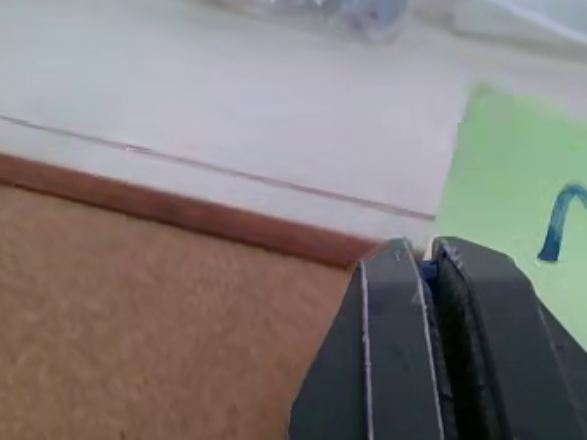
Tell me the distance between point (x=132, y=368) and point (x=306, y=237). I need it in mm. Reply in plain English. Between point (x=132, y=368) and point (x=306, y=237), the distance is 81 millimeters.
Which has the larger depth value, point (x=337, y=52) or point (x=132, y=368)? Reply in plain English. Comparing how far point (x=337, y=52) and point (x=132, y=368) are from the camera, the farther is point (x=337, y=52).
Verify: point (x=482, y=62) has smaller depth from the camera than point (x=44, y=183). True or false? false
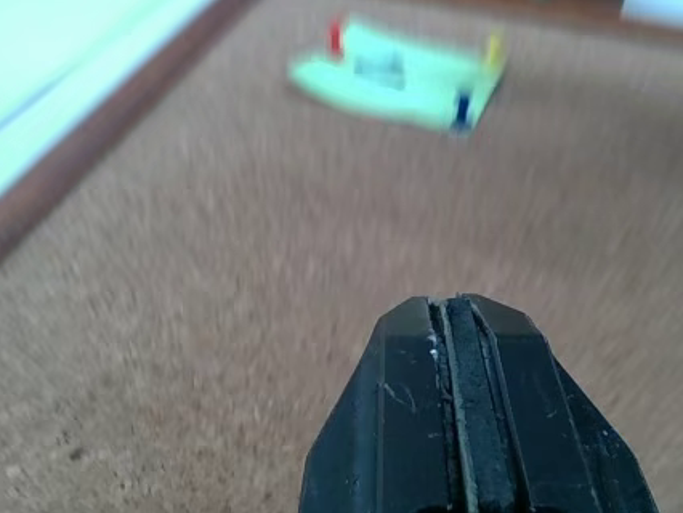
Tell me the distance between point (x=271, y=101) and point (x=343, y=432). I need it in mm. Reply in plain English. Between point (x=271, y=101) and point (x=343, y=432), the distance is 193 millimeters.
Which has the larger depth value, point (x=15, y=274) or point (x=634, y=465)? Reply in plain English. Comparing how far point (x=15, y=274) and point (x=634, y=465) are from the camera, the farther is point (x=15, y=274).
Verify: point (x=271, y=101) has smaller depth from the camera than point (x=186, y=318). True or false? false
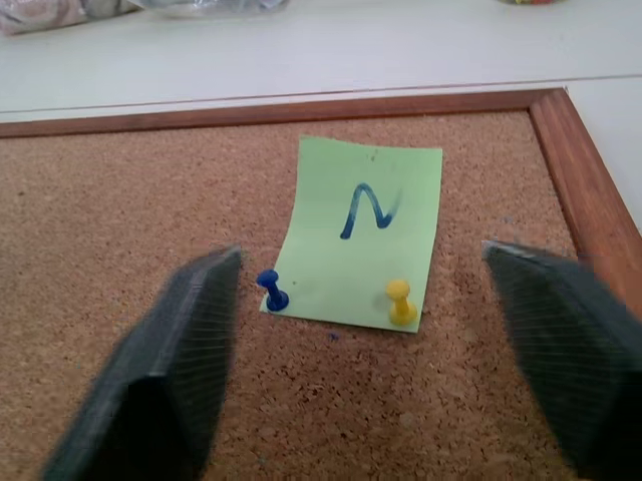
Tell me the distance between point (x=439, y=306) and point (x=298, y=436). I need it in mm. Reply in plain English. Between point (x=439, y=306) and point (x=298, y=436), the distance is 55 millimeters.
Which has the larger depth value, point (x=504, y=439) or point (x=405, y=242)? Reply in plain English. Comparing how far point (x=504, y=439) and point (x=405, y=242) are from the camera, the farther is point (x=405, y=242).
Verify: point (x=313, y=327) has smaller depth from the camera than point (x=298, y=436). True or false? false
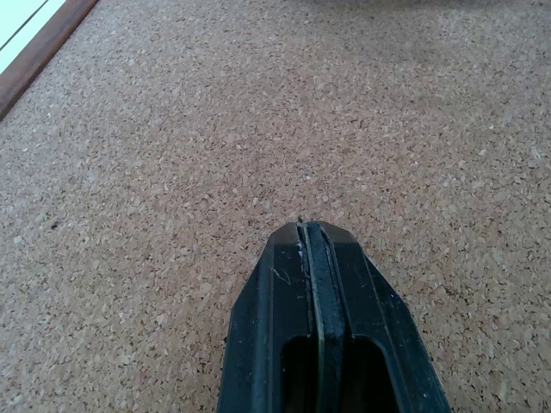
Tell me the distance between point (x=463, y=274) and point (x=300, y=242). I need it in mm. Reply in plain English. Between point (x=463, y=274) and point (x=300, y=242), the distance is 49 millimeters.
Which has the larger depth value, point (x=463, y=274) or point (x=137, y=77)? Reply in plain English. Comparing how far point (x=463, y=274) and point (x=137, y=77) are from the camera, the farther is point (x=137, y=77).
Verify: point (x=374, y=93) has smaller depth from the camera than point (x=300, y=242). True or false? false
